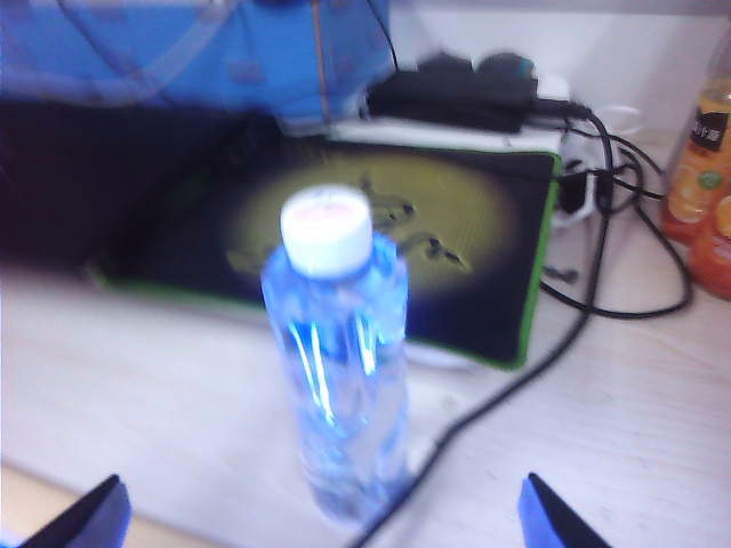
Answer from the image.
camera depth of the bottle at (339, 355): 18.7 centimeters
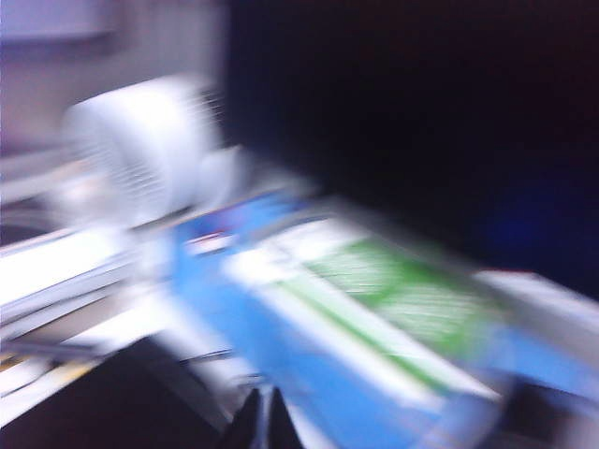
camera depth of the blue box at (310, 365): 41.7 centimeters
